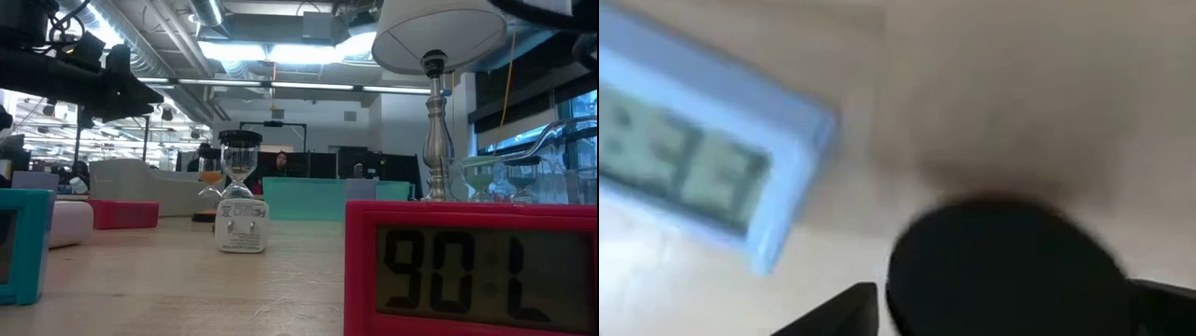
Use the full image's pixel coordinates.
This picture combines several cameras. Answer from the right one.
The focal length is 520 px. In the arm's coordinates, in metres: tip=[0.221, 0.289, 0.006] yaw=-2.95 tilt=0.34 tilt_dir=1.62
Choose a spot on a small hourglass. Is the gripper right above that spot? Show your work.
Small hourglass: pixel (1007, 308)
Going straight down, the gripper lands at: (1006, 250)
Gap right in the image ≈ -0.001 m
Gap up in the image ≈ 0.015 m (measured in the arm's xy plane; from this camera angle, the point appears below the landing spot)
Image right, in the arm's axes = (cos(yaw), sin(yaw)) = (cos(-2.95), sin(-2.95)) = (-0.982, -0.190)
Image up, in the arm's axes = (-sin(yaw), cos(yaw)) = (0.190, -0.982)
Move = gap right × image right + gap up × image up = -0.001 × (-0.982, -0.190) + 0.015 × (0.190, -0.982) = (0.004, -0.015) m
Goal = tip + move = (0.221, 0.289) + (0.004, -0.015) = (0.225, 0.274) m
Length of the move = √(0.004² + (-0.015)²) = 0.016 m
Lined up (within 0.02 m)? 0.016 < 0.02, so yes
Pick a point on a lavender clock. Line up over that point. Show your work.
Lavender clock: pixel (626, 123)
Going straight down, the gripper lands at: (1006, 250)
Gap right in the image ≈ -0.068 m
Gap up in the image ≈ 0.040 m
Image right, in the arm's axes = (cos(yaw), sin(yaw)) = (cos(-2.95), sin(-2.95)) = (-0.982, -0.190)
Image up, in the arm's axes = (-sin(yaw), cos(yaw)) = (0.190, -0.982)
Move = gap right × image right + gap up × image up = -0.068 × (-0.982, -0.190) + 0.040 × (0.190, -0.982) = (0.074, -0.026) m
Goal = tip + move = (0.221, 0.289) + (0.074, -0.026) = (0.295, 0.263) m
Length of the move = √(0.074² + (-0.026)²) = 0.078 m
Already lined up (within 0.02 m)? 0.078 ≥ 0.02, so no
